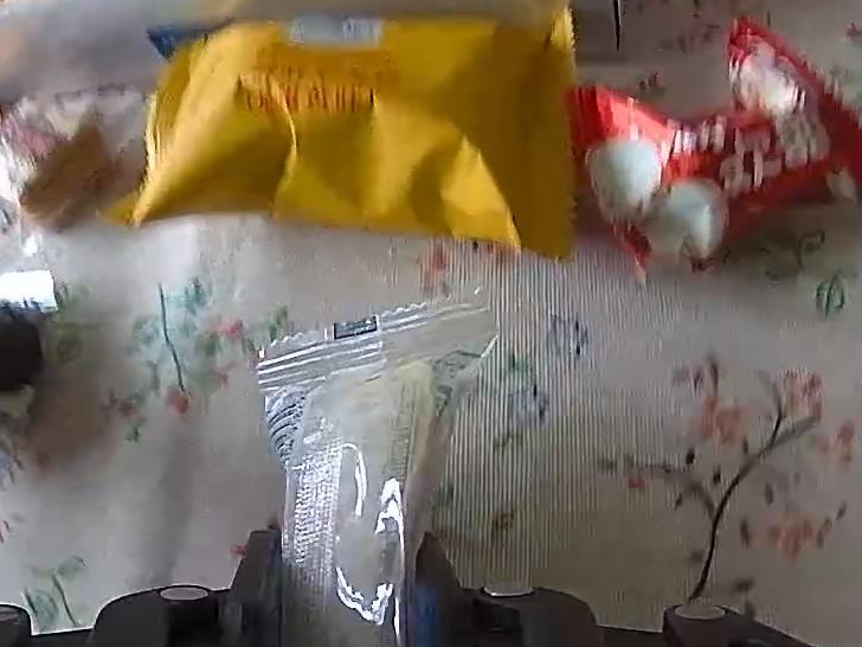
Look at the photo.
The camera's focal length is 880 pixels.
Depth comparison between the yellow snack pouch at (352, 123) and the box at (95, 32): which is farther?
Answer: box
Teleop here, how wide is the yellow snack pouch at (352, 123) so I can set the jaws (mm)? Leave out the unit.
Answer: 49
